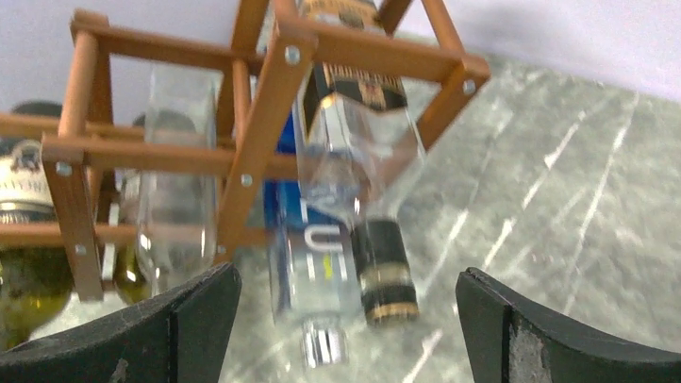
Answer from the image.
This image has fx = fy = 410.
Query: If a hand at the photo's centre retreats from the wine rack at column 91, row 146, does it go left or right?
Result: Right.
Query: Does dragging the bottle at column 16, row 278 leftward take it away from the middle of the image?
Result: Yes.
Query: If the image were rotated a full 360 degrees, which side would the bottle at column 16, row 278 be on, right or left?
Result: Left.
